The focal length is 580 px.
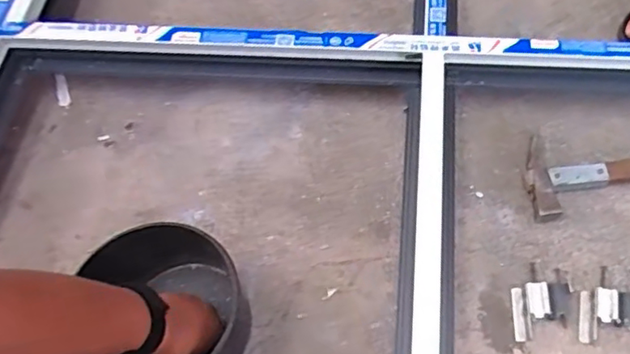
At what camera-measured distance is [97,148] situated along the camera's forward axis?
3.054ft

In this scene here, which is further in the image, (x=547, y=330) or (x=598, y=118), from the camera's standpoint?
(x=598, y=118)

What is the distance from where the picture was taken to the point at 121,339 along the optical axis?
541mm

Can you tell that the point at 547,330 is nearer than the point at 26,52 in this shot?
Yes

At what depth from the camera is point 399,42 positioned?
0.774 meters

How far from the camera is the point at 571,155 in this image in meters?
0.758

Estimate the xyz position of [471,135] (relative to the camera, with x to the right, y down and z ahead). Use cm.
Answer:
(22.8, -6.0, 81.4)

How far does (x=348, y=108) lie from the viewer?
2.846 ft

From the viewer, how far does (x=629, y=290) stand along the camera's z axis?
2.168 ft

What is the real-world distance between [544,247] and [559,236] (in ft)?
0.085

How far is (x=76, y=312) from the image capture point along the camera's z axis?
506 mm

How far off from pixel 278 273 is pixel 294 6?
48.5 cm

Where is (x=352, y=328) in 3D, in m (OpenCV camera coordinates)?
(0.049, 0.184, 0.712)

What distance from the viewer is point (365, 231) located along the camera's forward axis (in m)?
0.766

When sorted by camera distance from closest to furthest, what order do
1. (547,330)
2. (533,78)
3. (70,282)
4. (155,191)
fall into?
(70,282)
(547,330)
(533,78)
(155,191)

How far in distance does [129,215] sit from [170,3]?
43.8cm

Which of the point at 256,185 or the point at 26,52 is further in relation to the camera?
the point at 26,52

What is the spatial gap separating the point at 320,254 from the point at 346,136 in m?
0.181

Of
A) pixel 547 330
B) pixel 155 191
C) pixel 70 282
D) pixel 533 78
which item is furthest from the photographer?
pixel 155 191

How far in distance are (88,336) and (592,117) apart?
66.5 centimetres

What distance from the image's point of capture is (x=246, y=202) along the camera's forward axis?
32.27 inches

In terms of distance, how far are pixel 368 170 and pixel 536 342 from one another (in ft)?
1.029

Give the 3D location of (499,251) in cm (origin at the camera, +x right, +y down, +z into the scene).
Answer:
(23.7, 9.6, 71.8)
